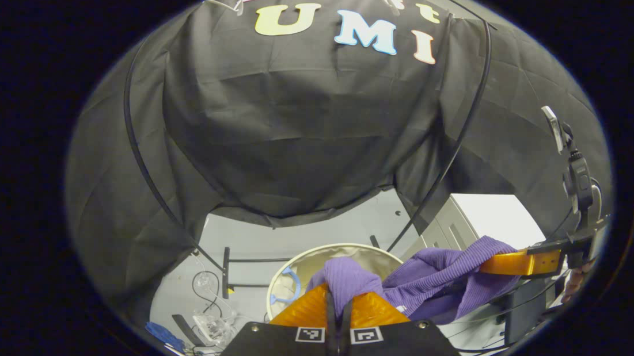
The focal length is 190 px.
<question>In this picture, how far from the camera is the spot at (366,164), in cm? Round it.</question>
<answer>99 cm</answer>
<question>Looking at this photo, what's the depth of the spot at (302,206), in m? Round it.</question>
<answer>1.09 m</answer>
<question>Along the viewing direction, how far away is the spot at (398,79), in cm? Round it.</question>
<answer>70 cm</answer>
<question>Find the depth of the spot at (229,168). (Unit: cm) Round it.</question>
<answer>89 cm</answer>
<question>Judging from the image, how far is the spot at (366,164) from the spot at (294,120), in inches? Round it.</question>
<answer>19 in</answer>
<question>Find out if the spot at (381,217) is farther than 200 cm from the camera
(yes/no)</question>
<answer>No</answer>
